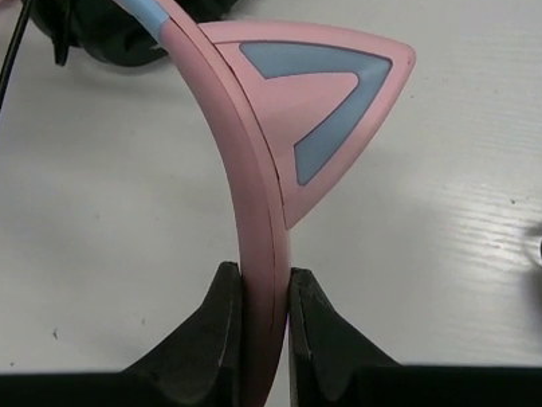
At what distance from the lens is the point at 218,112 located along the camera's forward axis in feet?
0.406

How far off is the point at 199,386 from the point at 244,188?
6.0 cm

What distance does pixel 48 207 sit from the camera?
1.259ft

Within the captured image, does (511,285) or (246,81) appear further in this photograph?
(511,285)

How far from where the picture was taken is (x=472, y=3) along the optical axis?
31.0cm

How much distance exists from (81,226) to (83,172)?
0.038 metres

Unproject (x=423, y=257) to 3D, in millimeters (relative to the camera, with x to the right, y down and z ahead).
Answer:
(89, 31, 309)

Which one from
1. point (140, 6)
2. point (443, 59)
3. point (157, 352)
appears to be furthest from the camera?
point (443, 59)

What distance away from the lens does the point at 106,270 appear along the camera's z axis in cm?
36.7

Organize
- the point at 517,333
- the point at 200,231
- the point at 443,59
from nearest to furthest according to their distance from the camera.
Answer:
1. the point at 517,333
2. the point at 443,59
3. the point at 200,231

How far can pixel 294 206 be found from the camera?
0.128m

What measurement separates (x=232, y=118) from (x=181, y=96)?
249 mm

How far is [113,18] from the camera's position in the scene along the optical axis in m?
0.304

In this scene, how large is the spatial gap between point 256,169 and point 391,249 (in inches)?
8.24

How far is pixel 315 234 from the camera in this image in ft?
1.076

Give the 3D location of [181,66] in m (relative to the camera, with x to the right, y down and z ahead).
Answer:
(-0.021, -0.033, 0.125)

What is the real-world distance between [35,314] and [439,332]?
0.279 meters

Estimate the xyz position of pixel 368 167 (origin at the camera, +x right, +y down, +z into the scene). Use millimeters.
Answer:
(59, -22, 322)

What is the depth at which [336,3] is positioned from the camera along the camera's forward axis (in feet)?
1.094

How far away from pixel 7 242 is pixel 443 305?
31.0 centimetres

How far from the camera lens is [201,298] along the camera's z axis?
1.138 ft

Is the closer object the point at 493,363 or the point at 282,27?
the point at 282,27
